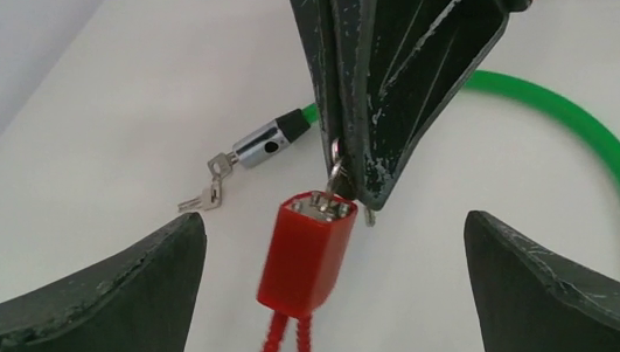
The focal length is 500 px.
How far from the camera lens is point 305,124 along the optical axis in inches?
14.59

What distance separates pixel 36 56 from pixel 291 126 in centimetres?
43.4

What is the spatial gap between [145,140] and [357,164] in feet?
1.164

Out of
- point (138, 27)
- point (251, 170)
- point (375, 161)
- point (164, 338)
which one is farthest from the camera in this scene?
point (138, 27)

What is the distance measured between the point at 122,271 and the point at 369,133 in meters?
0.082

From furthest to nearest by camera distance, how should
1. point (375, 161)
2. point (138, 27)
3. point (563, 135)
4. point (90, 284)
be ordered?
1. point (138, 27)
2. point (563, 135)
3. point (375, 161)
4. point (90, 284)

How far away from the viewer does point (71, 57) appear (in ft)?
2.063

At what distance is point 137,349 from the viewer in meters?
0.103

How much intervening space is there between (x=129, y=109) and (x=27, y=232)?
0.145 meters

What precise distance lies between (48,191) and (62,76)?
0.183m

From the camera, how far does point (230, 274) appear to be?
0.343 m

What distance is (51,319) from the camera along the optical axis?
0.076 m

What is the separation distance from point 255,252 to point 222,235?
0.112ft

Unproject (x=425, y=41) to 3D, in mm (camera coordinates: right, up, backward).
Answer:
(37, 43, -157)

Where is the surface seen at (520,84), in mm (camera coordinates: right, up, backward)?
(132, 57, -305)

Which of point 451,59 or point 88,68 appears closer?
point 451,59

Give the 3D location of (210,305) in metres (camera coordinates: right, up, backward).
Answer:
(-0.065, -0.085, -0.337)

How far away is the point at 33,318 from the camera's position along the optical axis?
7.5 cm

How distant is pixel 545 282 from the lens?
9.0 cm

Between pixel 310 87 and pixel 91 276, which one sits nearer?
pixel 91 276

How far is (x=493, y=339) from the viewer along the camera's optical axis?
0.398 ft

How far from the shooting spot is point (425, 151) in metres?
0.322
